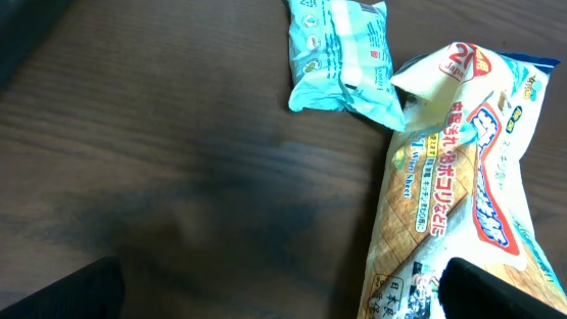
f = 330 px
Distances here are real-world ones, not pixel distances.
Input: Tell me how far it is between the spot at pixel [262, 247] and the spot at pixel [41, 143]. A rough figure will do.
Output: 137 millimetres
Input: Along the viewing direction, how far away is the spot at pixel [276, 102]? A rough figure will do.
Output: 227 millimetres
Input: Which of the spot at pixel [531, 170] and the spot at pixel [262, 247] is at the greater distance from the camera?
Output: The spot at pixel [531, 170]
